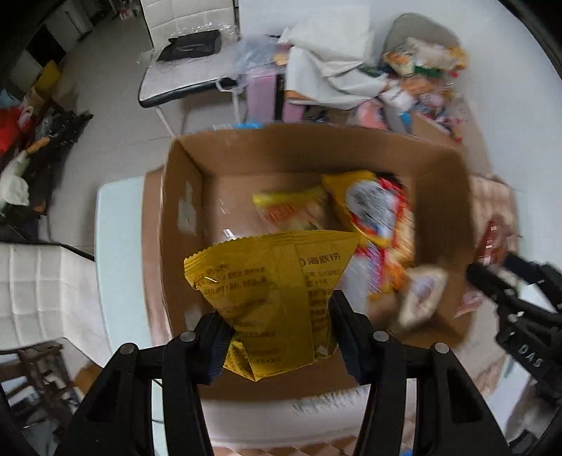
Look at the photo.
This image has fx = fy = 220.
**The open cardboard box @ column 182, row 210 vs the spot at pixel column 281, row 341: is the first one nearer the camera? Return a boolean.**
False

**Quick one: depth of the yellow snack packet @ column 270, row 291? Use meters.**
Approx. 0.089 m

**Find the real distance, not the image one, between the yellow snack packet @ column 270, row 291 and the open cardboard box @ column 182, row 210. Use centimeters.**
Approx. 15.5 cm

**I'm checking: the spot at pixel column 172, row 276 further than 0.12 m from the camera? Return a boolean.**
True

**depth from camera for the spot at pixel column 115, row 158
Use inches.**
Approx. 37.0 in

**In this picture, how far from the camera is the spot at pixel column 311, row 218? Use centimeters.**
Approx. 24.5 cm

